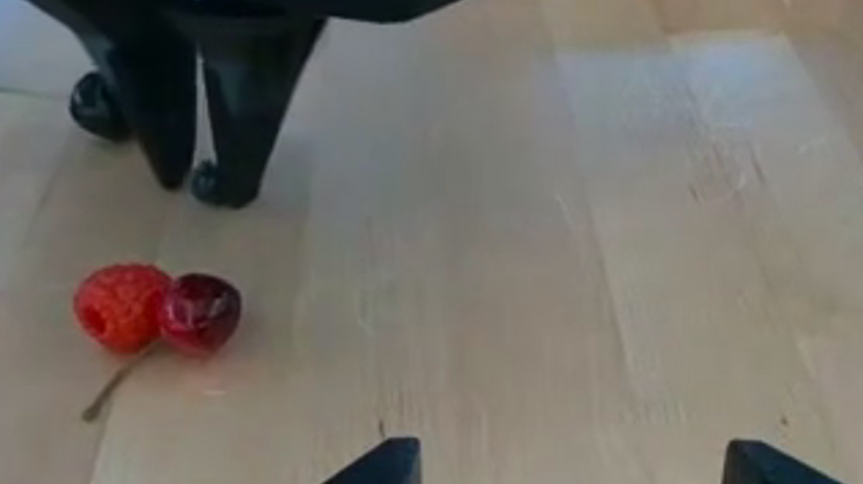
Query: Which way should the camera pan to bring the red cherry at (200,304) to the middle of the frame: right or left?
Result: left
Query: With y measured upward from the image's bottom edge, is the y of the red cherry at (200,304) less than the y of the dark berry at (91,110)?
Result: yes
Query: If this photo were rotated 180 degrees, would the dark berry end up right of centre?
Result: yes
